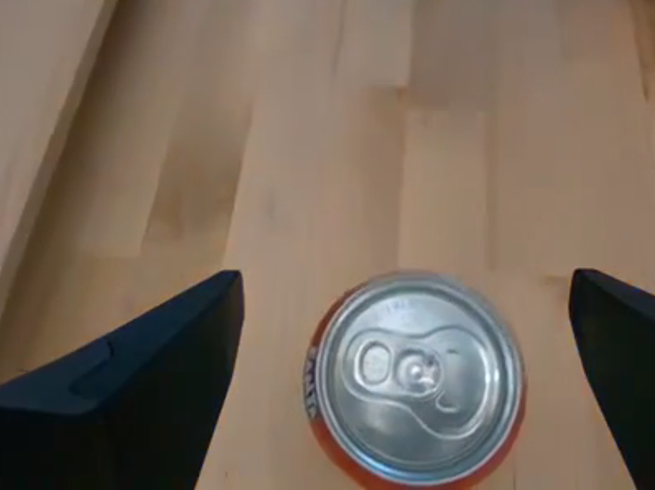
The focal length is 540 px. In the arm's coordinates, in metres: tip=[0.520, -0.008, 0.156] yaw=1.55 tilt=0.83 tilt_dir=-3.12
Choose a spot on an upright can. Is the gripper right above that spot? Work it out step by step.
Upright can: at (413, 380)
Going straight down, the gripper lands at: (393, 338)
Offset right in the image ≈ 0.005 m
Offset up in the image ≈ -0.011 m
Image right, in the arm's axes = (cos(yaw), sin(yaw)) = (cos(1.55), sin(1.55)) = (0.021, 1.000)
Image up, in the arm's axes = (-sin(yaw), cos(yaw)) = (-1.000, 0.021)
Move = offset right × image right + offset up × image up = 0.005 × (0.021, 1.000) + (-0.011) × (-1.000, 0.021) = (0.011, 0.005) m
Target = tip + move = (0.520, -0.008) + (0.011, 0.005) = (0.531, -0.003) m
Distance to move = √(0.011² + 0.005²) = 0.012 m
Lined up (within 0.02 m)? 0.012 < 0.02, so yes
